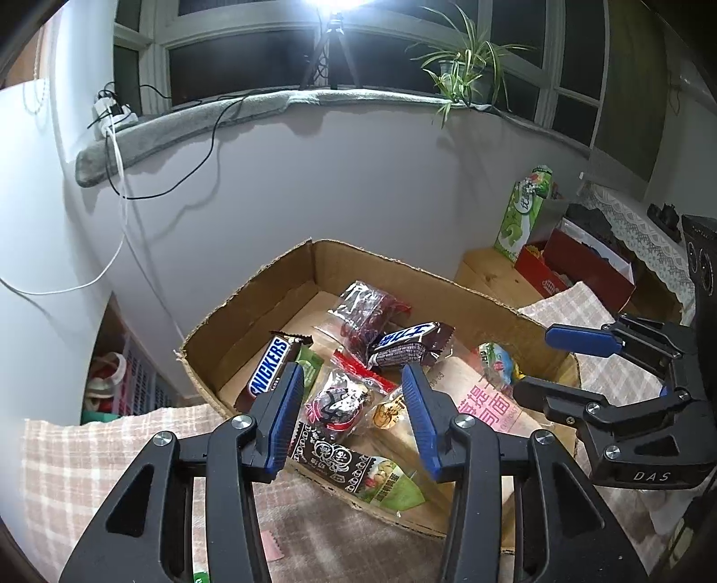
Input: distance camera pixel (275, 454)
Round it.
Output: Looks like 0.07m.
Input: Depth reading at pixel (235, 447)? Round it.
Output: Roughly 0.06m.
Input: what depth is pixel (471, 106) at
Round it.
Output: Roughly 0.47m from the viewpoint.
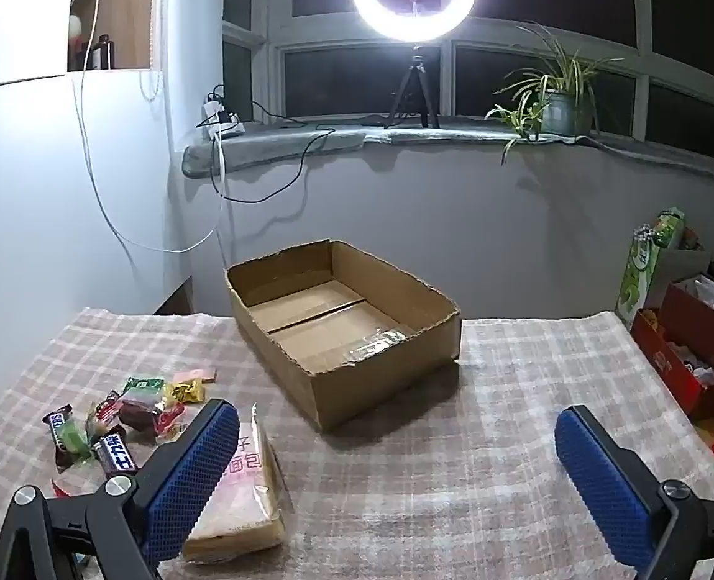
Input: distance camera pixel (301, 235)
Round it.
Output: Looks like 0.85m.
Input: Depth reading at pixel (131, 142)? Round it.
Output: Roughly 0.64m.
Input: what depth is pixel (611, 10) at
Round it.
Output: Roughly 1.04m from the viewpoint.
